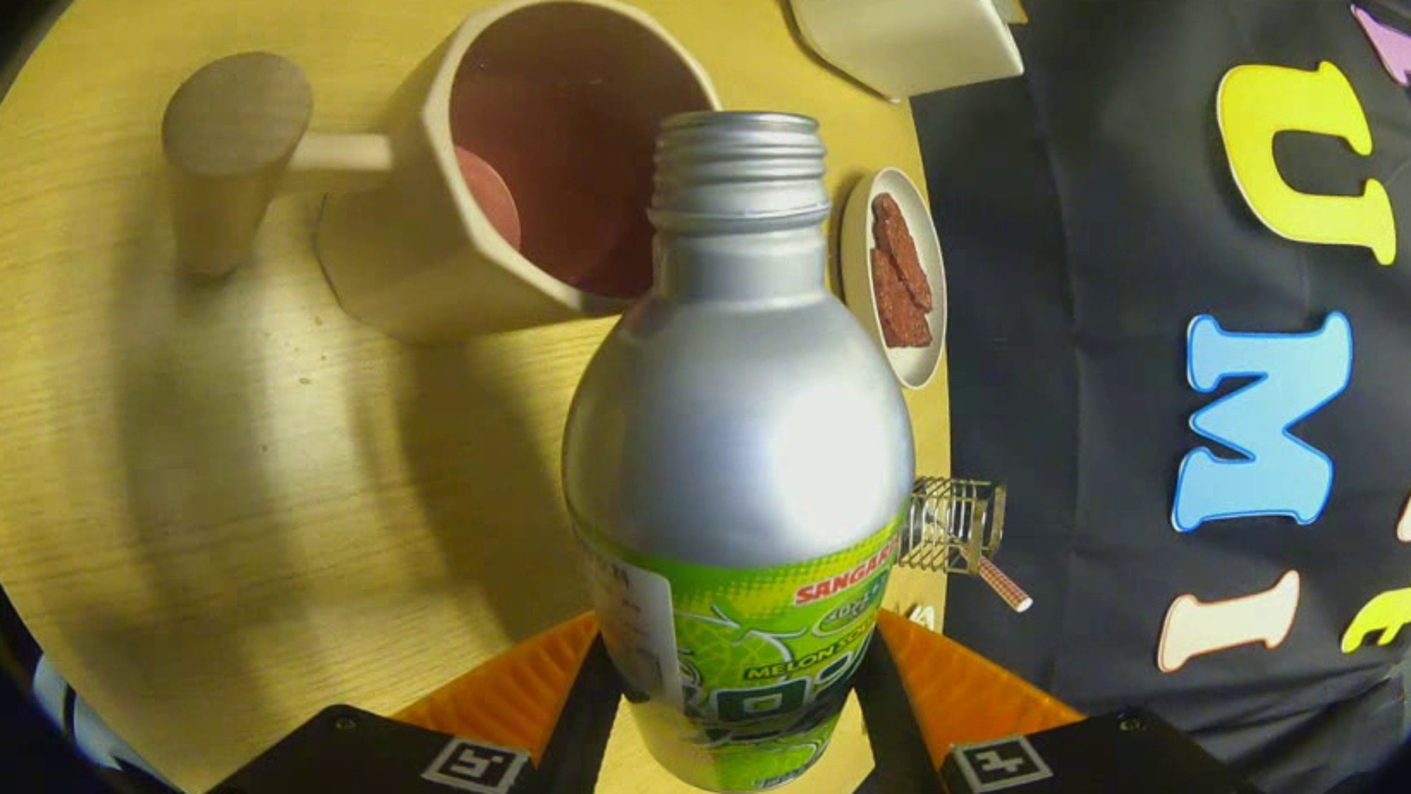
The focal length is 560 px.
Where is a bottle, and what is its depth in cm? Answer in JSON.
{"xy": [736, 427], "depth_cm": 7.8}
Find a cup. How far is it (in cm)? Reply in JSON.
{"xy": [483, 238], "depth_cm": 9.7}
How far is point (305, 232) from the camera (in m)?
0.15
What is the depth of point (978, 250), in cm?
68.6
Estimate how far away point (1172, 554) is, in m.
0.59
